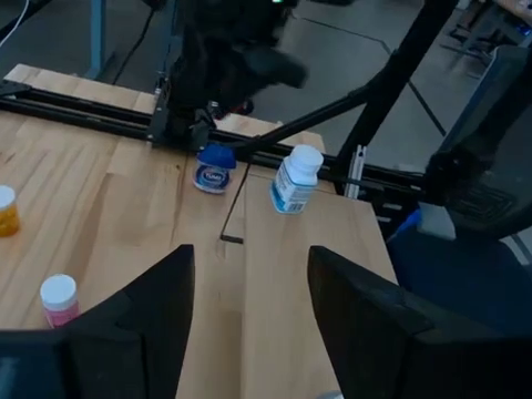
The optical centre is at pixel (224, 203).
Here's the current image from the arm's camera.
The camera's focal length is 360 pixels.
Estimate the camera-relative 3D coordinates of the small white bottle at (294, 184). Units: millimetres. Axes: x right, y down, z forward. (87, -23, 448)
